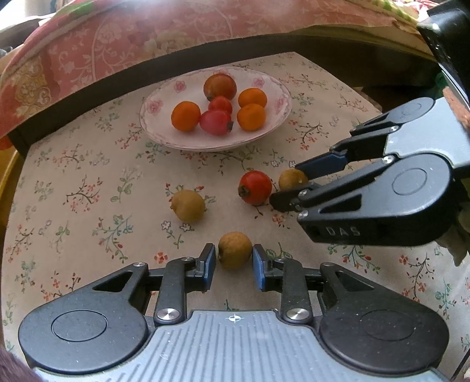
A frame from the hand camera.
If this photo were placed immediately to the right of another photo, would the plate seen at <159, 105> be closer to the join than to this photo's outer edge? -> Yes
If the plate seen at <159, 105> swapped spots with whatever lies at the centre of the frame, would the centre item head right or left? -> Left
